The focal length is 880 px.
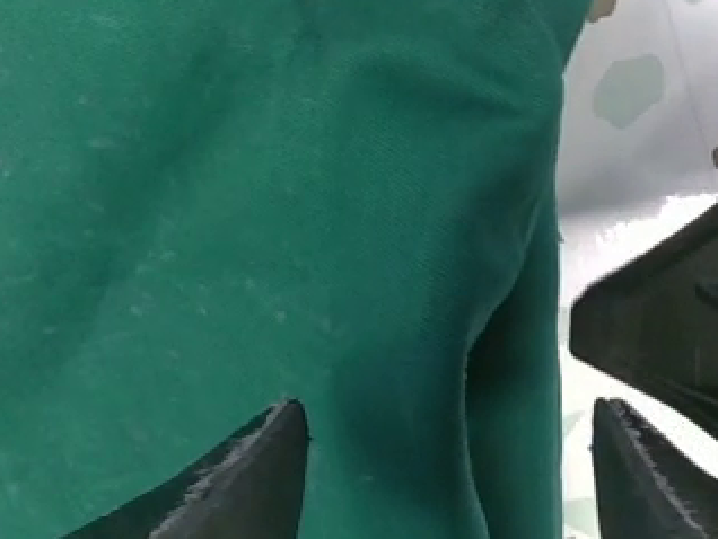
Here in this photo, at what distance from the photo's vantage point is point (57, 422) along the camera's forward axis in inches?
7.90

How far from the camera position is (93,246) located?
0.182 m

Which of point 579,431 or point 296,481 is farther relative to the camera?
point 579,431

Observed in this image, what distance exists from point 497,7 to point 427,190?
33 mm

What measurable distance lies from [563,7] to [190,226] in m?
0.081

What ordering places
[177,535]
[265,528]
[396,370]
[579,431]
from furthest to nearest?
1. [579,431]
2. [396,370]
3. [265,528]
4. [177,535]

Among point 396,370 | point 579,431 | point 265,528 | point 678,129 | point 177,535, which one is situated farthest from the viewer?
point 579,431

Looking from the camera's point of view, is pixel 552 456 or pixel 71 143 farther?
pixel 552 456

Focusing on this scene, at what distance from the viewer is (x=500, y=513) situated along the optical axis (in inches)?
7.52

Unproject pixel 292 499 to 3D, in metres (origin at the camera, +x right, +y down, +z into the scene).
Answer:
(-0.010, 0.036, 0.140)

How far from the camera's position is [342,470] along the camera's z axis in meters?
0.177

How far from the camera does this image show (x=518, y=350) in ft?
0.597

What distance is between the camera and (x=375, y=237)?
0.159 metres

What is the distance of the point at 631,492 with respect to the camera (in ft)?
0.362

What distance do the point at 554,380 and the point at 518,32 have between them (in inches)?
3.23

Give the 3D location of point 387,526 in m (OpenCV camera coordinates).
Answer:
(0.006, 0.051, 0.176)

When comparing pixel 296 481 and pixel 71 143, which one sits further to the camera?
pixel 71 143

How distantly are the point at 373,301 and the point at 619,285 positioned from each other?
0.045m

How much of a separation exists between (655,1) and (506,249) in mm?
88

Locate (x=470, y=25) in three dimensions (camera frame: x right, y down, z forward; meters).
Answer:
(0.018, -0.040, 0.143)

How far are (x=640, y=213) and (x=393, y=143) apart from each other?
9.3cm

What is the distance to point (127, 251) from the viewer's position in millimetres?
181

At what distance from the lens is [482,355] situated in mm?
181
